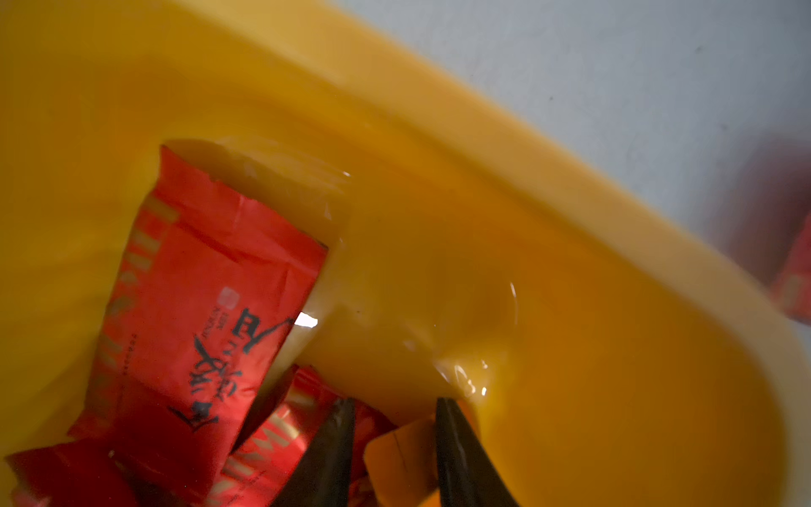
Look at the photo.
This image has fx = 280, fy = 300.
Edge to edge, the red sachet located at (218, 273) spans 4.6cm.
The longest measurement of the red sachet located at (218, 273) is around 8.3cm.
